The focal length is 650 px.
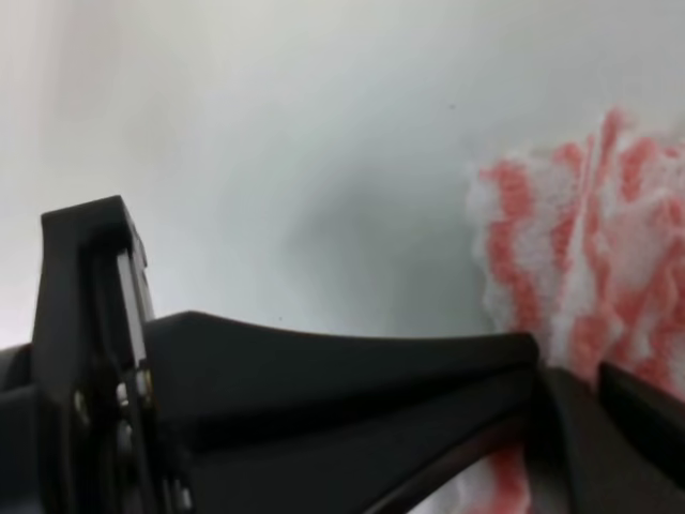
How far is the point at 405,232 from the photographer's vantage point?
0.156 meters

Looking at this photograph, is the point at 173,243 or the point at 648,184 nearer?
the point at 648,184

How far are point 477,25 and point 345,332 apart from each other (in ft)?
0.257

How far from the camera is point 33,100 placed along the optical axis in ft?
0.734

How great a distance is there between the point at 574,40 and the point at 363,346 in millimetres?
82

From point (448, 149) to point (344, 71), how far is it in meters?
0.035

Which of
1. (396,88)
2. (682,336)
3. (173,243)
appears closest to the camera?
(682,336)

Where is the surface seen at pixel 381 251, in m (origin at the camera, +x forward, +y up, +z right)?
(0.159, 0.006, 0.012)

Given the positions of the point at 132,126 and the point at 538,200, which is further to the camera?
the point at 132,126

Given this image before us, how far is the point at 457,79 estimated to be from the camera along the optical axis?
0.147 metres

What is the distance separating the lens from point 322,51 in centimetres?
16.5

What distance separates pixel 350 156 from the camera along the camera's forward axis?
0.162 m

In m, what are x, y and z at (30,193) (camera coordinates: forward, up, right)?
(0.227, 0.029, -0.104)

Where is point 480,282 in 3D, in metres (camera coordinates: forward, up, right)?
(0.147, -0.001, 0.034)

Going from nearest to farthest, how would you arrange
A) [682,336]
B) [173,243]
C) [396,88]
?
[682,336] → [396,88] → [173,243]

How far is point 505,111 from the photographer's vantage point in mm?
142

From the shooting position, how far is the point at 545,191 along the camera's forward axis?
0.140 meters

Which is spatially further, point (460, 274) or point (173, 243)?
point (173, 243)

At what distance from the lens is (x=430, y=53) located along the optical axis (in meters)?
0.150

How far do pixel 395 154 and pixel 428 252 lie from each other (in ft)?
0.081

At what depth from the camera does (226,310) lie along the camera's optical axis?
0.186 meters

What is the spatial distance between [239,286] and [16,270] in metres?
0.100

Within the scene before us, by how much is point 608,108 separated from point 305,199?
7.4cm
